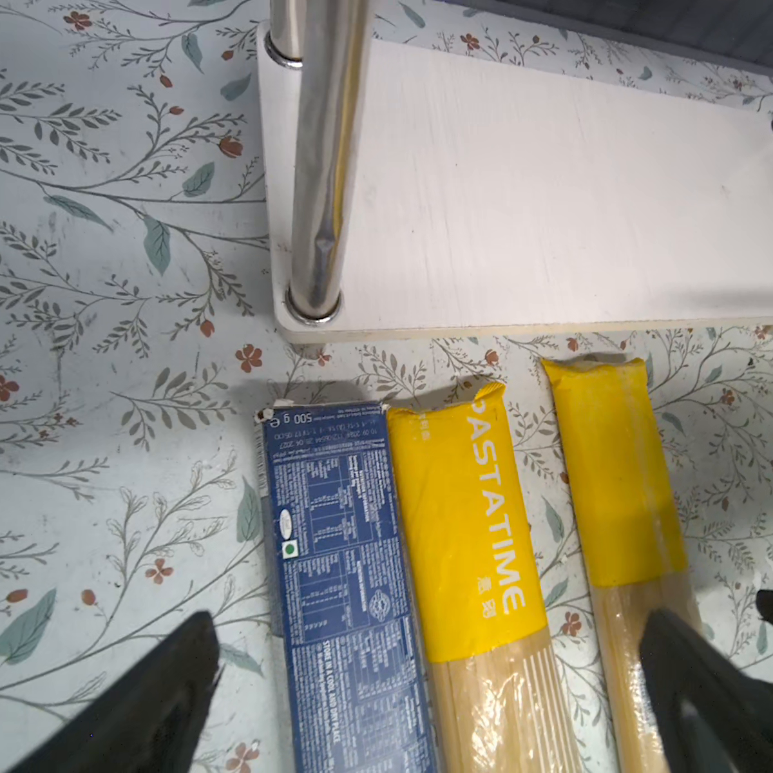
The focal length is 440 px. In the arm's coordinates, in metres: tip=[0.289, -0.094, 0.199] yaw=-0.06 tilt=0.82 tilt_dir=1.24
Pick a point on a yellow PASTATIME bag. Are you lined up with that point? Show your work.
Yellow PASTATIME bag: pixel (457, 476)
Spot straight below the gripper: (345, 579)
Error right in the picture ~ 0.068 m
Error up in the picture ~ 0.054 m
Picture right, in the arm's axes = (cos(yaw), sin(yaw)) = (cos(-0.06), sin(-0.06)) = (0.998, -0.060)
Picture up, in the arm's axes = (-sin(yaw), cos(yaw)) = (0.060, 0.998)
Move = error right * picture right + error up * picture up = 0.068 * (0.998, -0.060) + 0.054 * (0.060, 0.998) = (0.071, 0.050) m
Target = tip + move = (0.289, -0.094) + (0.071, 0.050) = (0.360, -0.044) m
Distance to move = sqrt(0.071**2 + 0.050**2) = 0.087 m
Lined up (within 0.02 m)? 0.087 >= 0.02, so no
